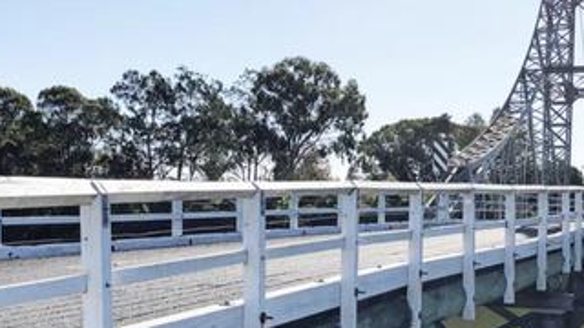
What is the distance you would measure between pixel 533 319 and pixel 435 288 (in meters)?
8.85

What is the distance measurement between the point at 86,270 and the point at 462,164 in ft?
75.0

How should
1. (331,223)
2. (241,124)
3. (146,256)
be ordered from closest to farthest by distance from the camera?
(146,256)
(331,223)
(241,124)

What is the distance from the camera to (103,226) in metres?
3.93

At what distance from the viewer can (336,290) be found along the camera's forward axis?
6628mm

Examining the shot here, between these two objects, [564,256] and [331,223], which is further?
[331,223]

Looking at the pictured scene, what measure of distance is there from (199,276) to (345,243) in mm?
2525

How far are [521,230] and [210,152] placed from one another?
3014cm

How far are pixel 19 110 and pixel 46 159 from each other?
295 centimetres

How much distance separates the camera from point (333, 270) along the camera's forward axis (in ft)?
30.3

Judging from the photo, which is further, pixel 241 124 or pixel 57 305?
pixel 241 124

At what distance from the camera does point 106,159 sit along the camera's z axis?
48470 millimetres

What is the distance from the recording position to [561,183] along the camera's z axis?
1243 inches

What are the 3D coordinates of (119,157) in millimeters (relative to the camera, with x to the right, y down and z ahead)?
(-8747, -329, 48846)

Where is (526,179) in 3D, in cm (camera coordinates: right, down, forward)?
(774, 52, 3011)

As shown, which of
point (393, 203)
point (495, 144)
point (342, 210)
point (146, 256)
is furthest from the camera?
point (393, 203)

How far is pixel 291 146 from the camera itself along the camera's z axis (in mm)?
52232

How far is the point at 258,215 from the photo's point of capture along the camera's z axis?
5.19 meters

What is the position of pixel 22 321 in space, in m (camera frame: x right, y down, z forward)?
(-1.57, 0.93, 5.68)

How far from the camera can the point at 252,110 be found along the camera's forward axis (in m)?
51.9

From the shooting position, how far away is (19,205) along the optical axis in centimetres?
357

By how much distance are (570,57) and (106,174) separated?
86.2ft

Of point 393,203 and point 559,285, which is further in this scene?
point 393,203
